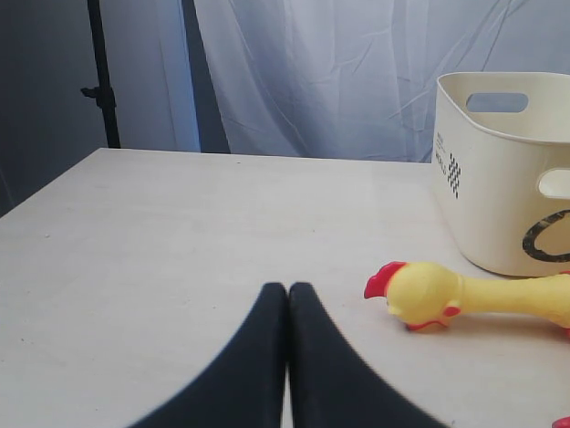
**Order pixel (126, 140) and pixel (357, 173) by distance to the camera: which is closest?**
Pixel (357, 173)

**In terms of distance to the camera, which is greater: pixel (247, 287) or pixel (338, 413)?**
Pixel (247, 287)

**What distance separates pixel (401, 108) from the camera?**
807 millimetres

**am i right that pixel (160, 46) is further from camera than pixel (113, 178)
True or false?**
True

